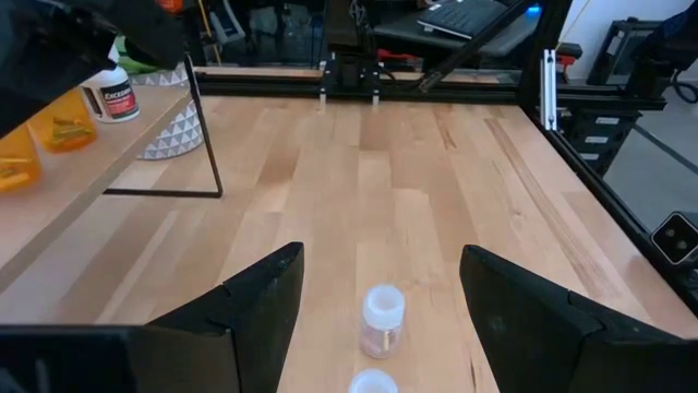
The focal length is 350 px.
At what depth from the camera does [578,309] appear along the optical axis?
0.07 metres

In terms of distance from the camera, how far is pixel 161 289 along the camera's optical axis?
355mm

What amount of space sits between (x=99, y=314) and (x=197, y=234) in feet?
0.41

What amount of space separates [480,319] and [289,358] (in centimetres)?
24.8

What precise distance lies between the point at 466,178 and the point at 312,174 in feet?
0.74

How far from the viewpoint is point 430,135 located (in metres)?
0.62

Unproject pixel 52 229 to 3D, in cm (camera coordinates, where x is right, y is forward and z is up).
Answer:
(-17.8, 20.8, -1.7)

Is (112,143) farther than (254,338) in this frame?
Yes

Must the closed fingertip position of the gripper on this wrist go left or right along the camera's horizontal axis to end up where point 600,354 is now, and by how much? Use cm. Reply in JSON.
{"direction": "right", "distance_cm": 2.7}

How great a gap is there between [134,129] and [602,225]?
53.0 centimetres

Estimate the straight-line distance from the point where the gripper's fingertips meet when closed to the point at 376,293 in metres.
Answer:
0.18

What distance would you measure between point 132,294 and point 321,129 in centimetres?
39.2

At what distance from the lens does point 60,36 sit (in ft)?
0.61

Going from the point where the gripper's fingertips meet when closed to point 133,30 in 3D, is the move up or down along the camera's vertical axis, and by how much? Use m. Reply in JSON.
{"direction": "up", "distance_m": 0.110}

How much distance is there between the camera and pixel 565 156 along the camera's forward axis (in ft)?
1.91

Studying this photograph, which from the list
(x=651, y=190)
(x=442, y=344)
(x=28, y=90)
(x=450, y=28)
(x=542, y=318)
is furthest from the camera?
(x=651, y=190)

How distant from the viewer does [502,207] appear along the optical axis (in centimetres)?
46.8

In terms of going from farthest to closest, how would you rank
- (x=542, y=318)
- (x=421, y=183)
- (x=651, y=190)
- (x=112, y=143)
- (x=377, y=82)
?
(x=651, y=190), (x=377, y=82), (x=421, y=183), (x=112, y=143), (x=542, y=318)

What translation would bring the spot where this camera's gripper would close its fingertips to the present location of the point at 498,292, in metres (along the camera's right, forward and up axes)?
(0.024, -0.028, -0.002)

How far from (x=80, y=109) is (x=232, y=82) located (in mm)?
531

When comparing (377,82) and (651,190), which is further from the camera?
(651,190)

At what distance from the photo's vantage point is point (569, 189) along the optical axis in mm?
502

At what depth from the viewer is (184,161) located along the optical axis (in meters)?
0.54

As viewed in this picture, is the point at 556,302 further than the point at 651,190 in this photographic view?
No

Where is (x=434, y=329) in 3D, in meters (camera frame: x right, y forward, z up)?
(0.077, 0.330, -0.120)

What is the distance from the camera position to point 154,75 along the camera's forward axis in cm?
45.9

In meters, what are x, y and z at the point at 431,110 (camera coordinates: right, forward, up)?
(0.158, 0.705, 0.179)
